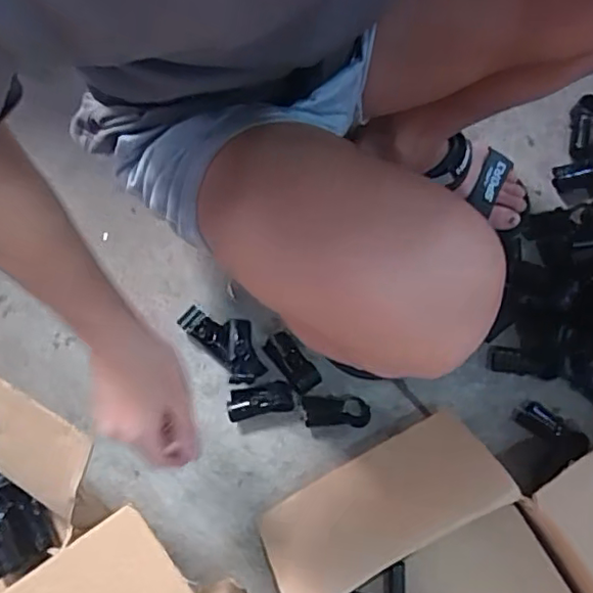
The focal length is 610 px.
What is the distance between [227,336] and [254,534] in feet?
0.80

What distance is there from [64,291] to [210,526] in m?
0.39

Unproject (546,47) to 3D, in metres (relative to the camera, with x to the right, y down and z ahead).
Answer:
(0.201, -0.200, 0.492)

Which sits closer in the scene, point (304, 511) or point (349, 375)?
point (304, 511)

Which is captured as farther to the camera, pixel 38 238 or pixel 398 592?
pixel 398 592

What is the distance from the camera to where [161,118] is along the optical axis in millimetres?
532

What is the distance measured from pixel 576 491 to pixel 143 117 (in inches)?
22.10

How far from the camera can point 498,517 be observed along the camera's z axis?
67.3 centimetres

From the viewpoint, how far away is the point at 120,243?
0.84 meters

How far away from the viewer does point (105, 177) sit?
2.800ft

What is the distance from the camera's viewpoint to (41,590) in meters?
0.59

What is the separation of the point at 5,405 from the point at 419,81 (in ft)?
1.66

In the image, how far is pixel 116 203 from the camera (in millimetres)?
851

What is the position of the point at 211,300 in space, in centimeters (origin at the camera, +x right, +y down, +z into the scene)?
(-11.3, 0.5, 81.2)

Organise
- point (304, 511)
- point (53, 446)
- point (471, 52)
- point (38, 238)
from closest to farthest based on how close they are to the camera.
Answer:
point (38, 238) → point (471, 52) → point (53, 446) → point (304, 511)

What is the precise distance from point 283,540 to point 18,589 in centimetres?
26.5

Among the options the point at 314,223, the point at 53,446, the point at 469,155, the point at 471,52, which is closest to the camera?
the point at 314,223

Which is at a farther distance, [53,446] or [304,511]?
[304,511]

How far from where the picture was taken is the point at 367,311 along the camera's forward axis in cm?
38.6

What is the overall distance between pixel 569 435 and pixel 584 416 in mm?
38

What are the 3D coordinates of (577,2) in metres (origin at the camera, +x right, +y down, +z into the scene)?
(0.203, -0.213, 0.444)

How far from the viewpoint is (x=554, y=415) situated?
0.77 meters

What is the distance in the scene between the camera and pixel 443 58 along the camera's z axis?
0.55 metres
